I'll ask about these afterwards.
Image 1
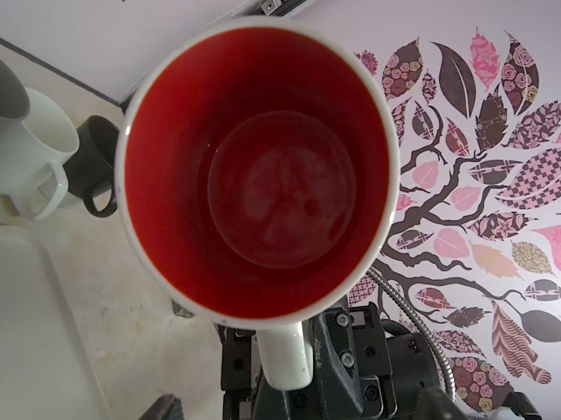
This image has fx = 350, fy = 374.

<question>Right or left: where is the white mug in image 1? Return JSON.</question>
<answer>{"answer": "left"}</answer>
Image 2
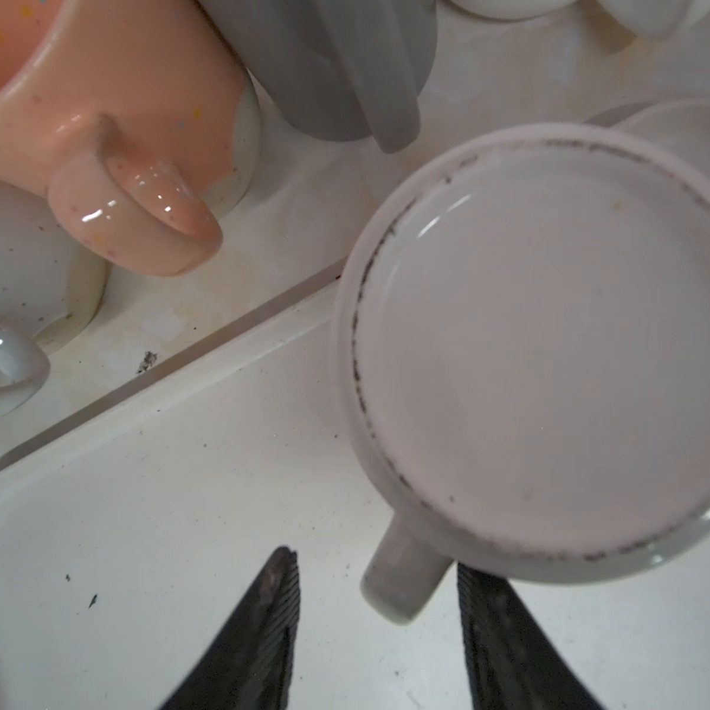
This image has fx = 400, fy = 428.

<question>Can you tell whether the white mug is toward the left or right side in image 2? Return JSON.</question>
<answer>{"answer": "right"}</answer>
